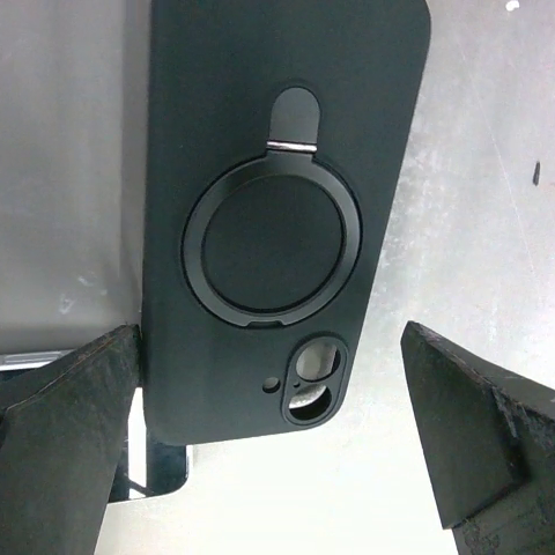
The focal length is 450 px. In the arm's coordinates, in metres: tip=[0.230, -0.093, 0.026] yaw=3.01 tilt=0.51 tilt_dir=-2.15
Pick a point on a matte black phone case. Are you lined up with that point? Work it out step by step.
Matte black phone case: at (227, 57)
Spot straight below the gripper: (270, 336)
Gap right in the image ≈ -0.011 m
Gap up in the image ≈ 0.082 m
Image right, in the arm's axes = (cos(yaw), sin(yaw)) = (cos(3.01), sin(3.01)) = (-0.991, 0.131)
Image up, in the arm's axes = (-sin(yaw), cos(yaw)) = (-0.131, -0.991)
Move = gap right × image right + gap up × image up = -0.011 × (-0.991, 0.131) + 0.082 × (-0.131, -0.991) = (0.000, -0.083) m
Goal = tip + move = (0.230, -0.093) + (0.000, -0.083) = (0.230, -0.176) m
Distance to move = √(0.000² + (-0.083)²) = 0.083 m
Lined up (within 0.02 m)? 0.083 ≥ 0.02, so no
